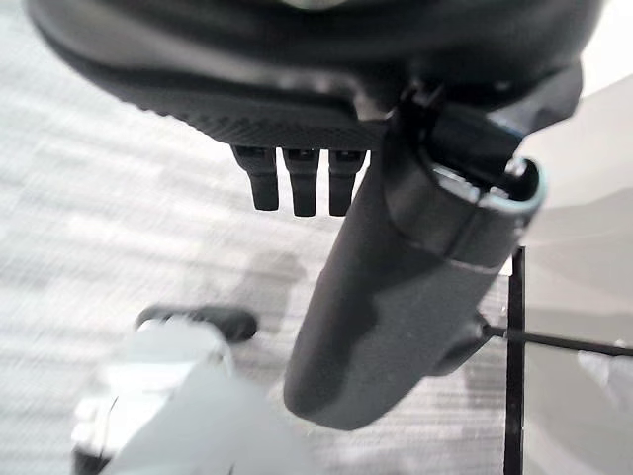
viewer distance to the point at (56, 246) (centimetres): 48
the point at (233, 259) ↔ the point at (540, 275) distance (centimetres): 81
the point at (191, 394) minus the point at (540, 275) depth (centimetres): -64
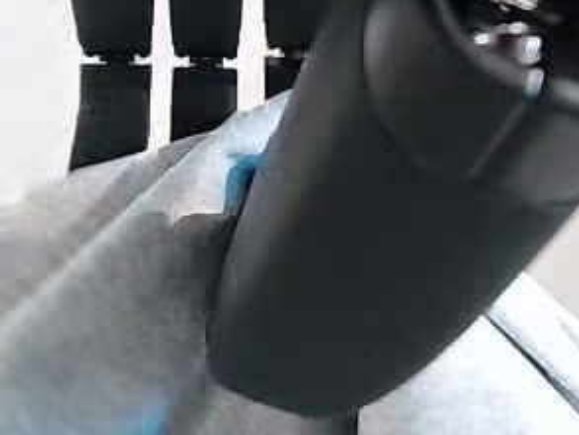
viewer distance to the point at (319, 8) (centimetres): 13
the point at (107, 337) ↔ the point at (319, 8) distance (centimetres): 8
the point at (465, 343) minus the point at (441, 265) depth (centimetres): 6
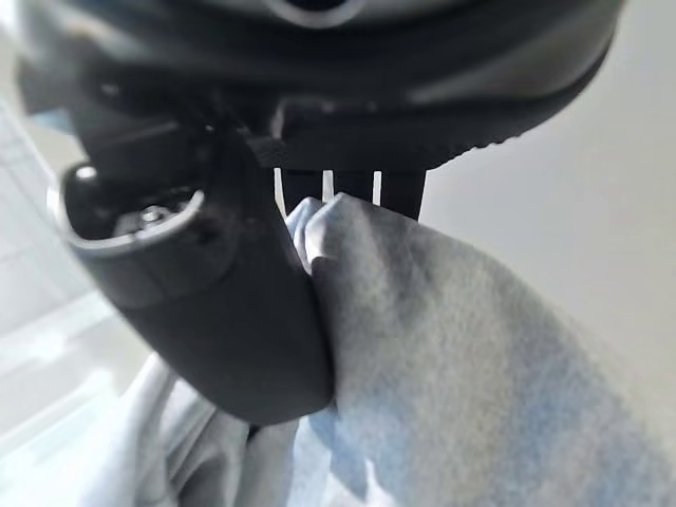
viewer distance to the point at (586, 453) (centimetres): 8
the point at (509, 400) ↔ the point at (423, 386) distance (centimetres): 2
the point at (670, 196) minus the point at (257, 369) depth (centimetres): 31
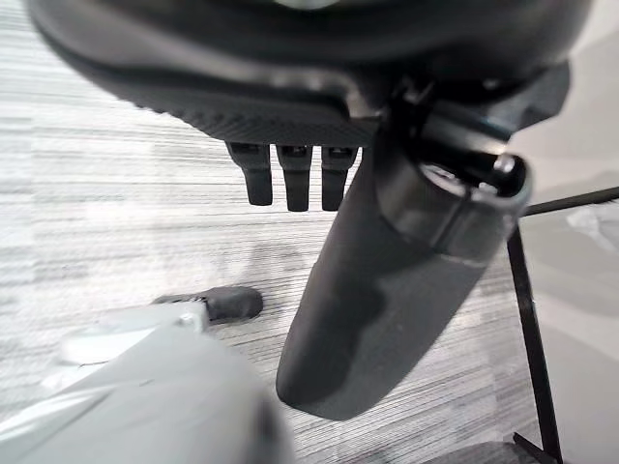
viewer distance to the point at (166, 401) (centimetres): 16
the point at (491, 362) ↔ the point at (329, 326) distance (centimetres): 89
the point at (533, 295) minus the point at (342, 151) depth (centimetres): 71
